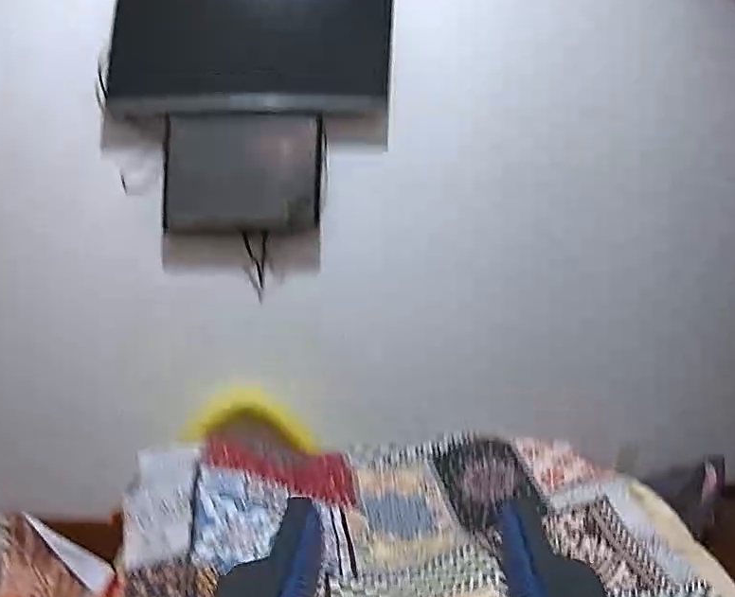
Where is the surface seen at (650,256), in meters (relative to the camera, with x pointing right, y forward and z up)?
(0.888, 1.691, 0.151)

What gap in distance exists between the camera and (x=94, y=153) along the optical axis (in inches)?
54.85

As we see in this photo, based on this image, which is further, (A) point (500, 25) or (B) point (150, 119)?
(A) point (500, 25)

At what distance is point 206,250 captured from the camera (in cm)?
147.5

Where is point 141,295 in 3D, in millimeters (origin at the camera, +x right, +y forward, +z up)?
(-595, 1458, 19)

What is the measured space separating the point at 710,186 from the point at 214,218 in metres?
1.565

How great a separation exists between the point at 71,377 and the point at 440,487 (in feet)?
3.556

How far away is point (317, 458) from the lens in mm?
949

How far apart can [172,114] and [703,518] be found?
187.9 cm

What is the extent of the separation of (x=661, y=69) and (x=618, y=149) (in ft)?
1.150

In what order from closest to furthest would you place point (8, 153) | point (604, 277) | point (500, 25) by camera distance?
point (8, 153) → point (500, 25) → point (604, 277)

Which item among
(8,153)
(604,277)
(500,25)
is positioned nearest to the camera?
(8,153)

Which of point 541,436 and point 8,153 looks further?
point 541,436

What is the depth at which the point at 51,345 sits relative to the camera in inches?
56.07

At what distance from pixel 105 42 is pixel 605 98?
1445 millimetres

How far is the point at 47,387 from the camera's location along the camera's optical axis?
143.4 cm

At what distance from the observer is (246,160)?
1.396 metres

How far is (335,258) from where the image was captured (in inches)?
60.39

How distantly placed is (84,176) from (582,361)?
5.028 ft

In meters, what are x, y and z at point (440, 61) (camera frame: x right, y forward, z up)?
(0.191, 1.515, 0.661)

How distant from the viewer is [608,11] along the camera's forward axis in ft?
5.166

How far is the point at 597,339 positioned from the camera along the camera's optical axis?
169.3 centimetres
